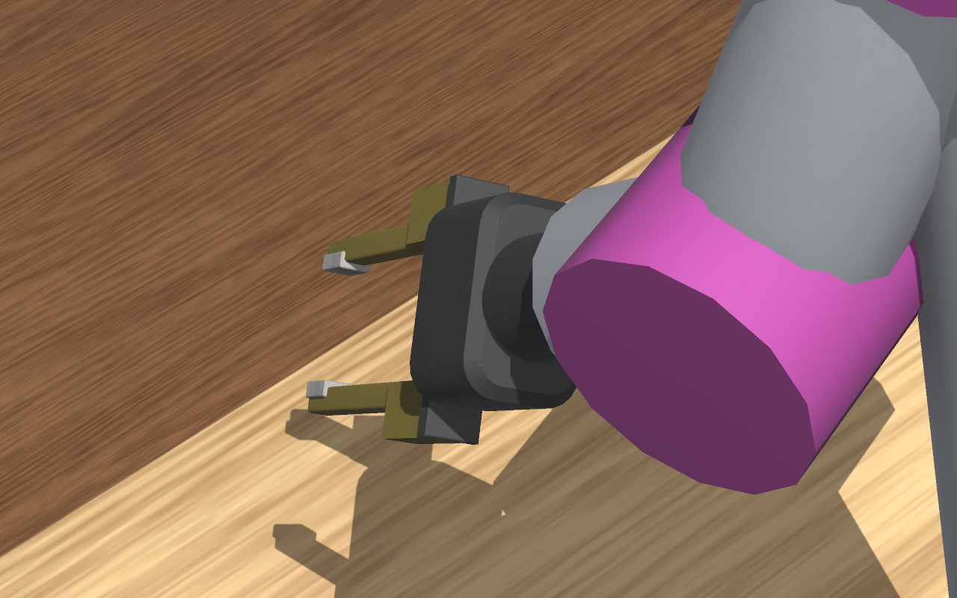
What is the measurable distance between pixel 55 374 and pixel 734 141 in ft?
4.886

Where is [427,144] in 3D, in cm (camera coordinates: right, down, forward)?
(-5.0, -15.0, 208.3)

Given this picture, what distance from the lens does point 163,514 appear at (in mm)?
1038

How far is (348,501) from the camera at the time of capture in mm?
1037

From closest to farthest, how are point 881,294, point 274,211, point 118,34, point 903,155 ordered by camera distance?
point 903,155
point 881,294
point 274,211
point 118,34

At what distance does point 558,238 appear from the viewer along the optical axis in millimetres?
605

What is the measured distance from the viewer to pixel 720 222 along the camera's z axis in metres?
0.523

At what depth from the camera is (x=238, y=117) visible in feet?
6.949

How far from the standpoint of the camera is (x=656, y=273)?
0.516 meters

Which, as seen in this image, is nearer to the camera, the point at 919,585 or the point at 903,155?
the point at 903,155

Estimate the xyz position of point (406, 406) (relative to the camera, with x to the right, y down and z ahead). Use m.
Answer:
(-0.024, 0.036, 0.728)

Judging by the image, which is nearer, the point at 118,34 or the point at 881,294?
the point at 881,294

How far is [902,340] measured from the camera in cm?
108.2

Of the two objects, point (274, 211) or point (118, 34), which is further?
point (118, 34)

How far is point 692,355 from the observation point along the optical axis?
531 millimetres

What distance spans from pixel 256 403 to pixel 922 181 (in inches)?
24.21

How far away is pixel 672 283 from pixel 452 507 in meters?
0.531

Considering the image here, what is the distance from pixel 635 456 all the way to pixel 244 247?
101.8 centimetres

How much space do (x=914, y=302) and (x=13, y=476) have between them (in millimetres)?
1417

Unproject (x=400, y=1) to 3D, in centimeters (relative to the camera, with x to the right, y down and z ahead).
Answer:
(-8.1, -30.7, 221.1)

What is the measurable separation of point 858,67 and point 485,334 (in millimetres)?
213

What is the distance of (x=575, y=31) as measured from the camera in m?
2.171

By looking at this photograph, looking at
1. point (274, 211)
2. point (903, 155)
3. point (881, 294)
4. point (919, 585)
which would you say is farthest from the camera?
point (274, 211)
